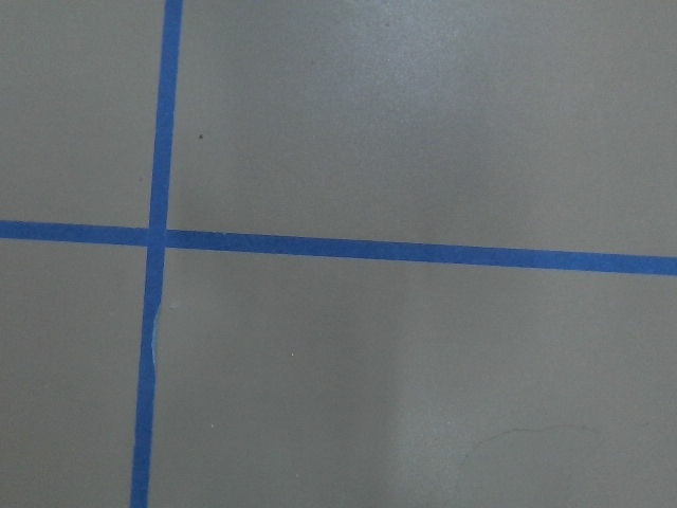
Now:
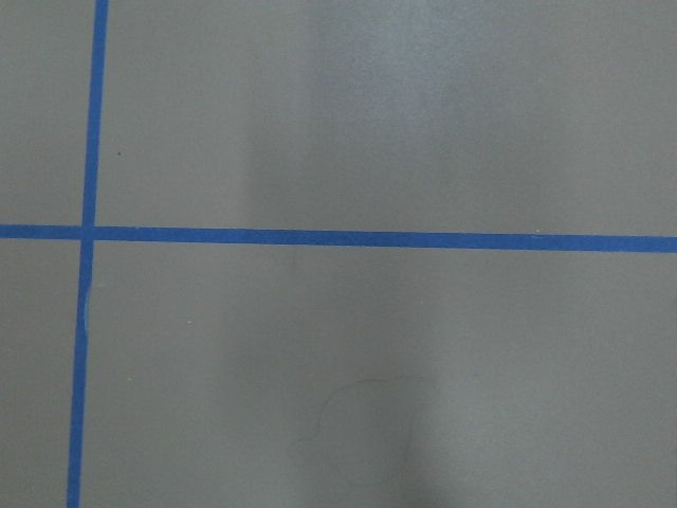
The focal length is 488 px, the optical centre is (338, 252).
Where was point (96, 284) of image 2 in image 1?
[168, 303]
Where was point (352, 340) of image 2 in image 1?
[498, 380]
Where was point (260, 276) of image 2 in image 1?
[384, 299]
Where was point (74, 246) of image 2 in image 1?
[139, 253]
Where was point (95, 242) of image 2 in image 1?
[167, 250]
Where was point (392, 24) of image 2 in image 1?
out of view
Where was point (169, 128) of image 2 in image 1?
[269, 108]
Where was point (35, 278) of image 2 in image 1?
[85, 295]
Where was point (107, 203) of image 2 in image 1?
[184, 201]
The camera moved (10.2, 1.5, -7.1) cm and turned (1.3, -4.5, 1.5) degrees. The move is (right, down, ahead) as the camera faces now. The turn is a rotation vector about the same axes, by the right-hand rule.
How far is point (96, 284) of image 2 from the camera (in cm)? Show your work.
In image 1: (168, 303)
Lens distortion: small
With the camera's turn undone = (168, 303) rotated by (-1.3, 4.5, -1.5) degrees = (211, 317)
Disparity in x = 211 - 96 = 115 px
Pixels from centre = 211 - 338 = -127 px
Depth = (focal length × move right - pixels from centre × move ahead) / disparity = (488 × 10.2 - (-127) × (-7.1)) / 115 = (4977.6 - 901.7) / 115 = 4075.9 / 115 = 35.4 cm
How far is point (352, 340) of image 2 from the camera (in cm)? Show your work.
In image 1: (498, 380)
Lens distortion: small
With the camera's turn undone = (498, 380) rotated by (-1.3, 4.5, -1.5) degrees = (546, 391)
Disparity in x = 546 - 352 = 194 px
Pixels from centre = 546 - 338 = 208 px
Depth = (focal length × move right - pixels from centre × move ahead) / disparity = (488 × 10.2 - 208 × (-7.1)) / 194 = (4977.6 - (-1476.8)) / 194 = 6454.4 / 194 = 33.3 cm
